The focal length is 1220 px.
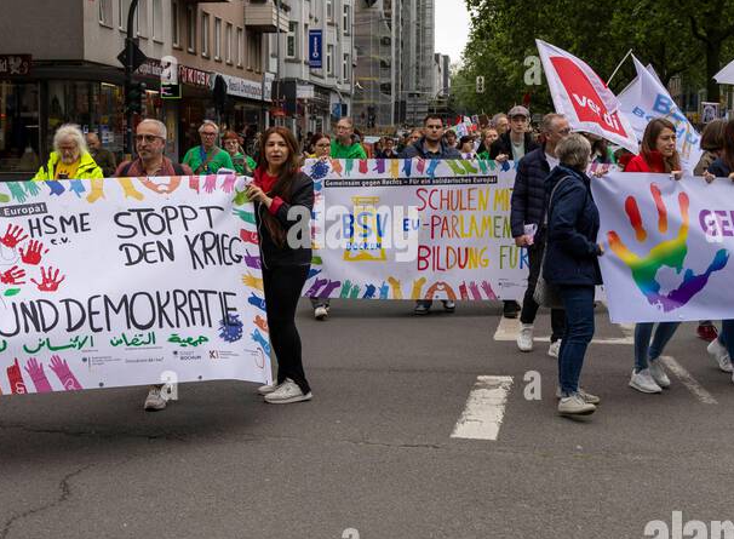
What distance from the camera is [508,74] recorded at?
68503 mm

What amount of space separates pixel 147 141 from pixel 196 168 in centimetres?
382

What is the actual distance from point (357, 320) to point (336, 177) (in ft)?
5.24

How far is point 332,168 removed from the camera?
42.3ft

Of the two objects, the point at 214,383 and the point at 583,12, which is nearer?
the point at 214,383

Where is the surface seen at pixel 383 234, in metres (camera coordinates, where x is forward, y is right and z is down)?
(12.64, 0.17, -0.36)

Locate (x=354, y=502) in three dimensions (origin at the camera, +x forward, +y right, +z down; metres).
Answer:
(5.72, -0.06, 1.09)

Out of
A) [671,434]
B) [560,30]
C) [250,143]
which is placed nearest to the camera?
[671,434]

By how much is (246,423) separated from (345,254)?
536cm

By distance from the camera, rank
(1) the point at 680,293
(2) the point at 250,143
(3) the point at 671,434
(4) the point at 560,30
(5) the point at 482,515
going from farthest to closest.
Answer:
(4) the point at 560,30
(2) the point at 250,143
(1) the point at 680,293
(3) the point at 671,434
(5) the point at 482,515

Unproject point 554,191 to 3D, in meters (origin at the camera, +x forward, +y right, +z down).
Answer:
(7.68, 1.17, -0.49)

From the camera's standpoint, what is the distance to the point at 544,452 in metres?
6.67

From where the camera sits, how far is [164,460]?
21.3 ft

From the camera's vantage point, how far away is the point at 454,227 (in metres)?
12.6

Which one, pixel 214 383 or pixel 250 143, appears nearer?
pixel 214 383

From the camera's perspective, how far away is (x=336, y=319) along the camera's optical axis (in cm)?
1226

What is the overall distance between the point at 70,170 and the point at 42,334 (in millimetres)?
2137

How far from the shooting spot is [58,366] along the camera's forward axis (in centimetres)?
676

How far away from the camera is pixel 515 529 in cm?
528

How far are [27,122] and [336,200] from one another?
83.8 feet

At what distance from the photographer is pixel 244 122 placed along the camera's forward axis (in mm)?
57471

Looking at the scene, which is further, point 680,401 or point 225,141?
point 225,141

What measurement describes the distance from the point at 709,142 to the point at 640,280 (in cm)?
176
